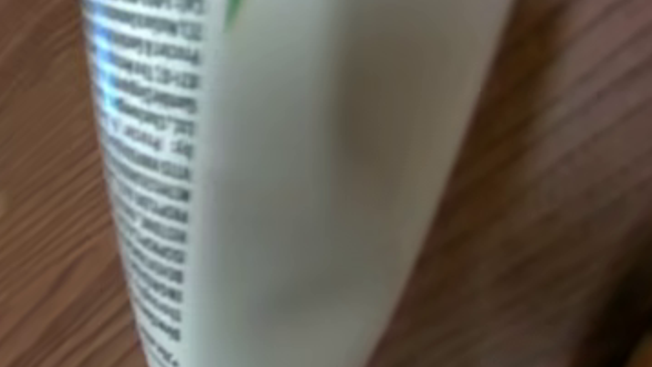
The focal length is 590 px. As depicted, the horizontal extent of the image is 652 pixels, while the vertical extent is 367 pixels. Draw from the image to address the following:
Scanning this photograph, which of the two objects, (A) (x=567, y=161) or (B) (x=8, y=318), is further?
(B) (x=8, y=318)

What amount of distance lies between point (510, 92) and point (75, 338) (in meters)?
0.20

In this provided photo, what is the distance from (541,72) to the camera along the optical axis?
0.21 meters

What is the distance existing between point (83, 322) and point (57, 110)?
0.315 feet

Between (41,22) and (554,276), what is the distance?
23.4 cm

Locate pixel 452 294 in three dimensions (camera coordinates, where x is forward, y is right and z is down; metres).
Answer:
(0.215, 0.043, 0.039)

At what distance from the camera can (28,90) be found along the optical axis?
0.26 metres

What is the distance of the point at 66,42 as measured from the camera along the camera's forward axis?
9.90 inches

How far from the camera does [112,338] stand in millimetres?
248

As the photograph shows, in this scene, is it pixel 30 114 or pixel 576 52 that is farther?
pixel 30 114

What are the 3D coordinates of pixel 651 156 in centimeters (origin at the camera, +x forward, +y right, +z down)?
(20.0, 10.0, -0.9)

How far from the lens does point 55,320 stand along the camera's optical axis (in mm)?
256

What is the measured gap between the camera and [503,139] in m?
0.21

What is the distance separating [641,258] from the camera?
201 millimetres

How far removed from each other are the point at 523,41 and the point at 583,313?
0.09 m

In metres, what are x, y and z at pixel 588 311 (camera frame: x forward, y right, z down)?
(0.205, 0.084, 0.041)

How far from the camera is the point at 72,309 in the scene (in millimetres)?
253

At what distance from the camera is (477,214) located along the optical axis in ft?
0.70

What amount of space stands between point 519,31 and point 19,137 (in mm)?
214

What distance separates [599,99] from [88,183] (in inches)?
7.82

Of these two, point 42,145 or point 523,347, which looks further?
point 42,145
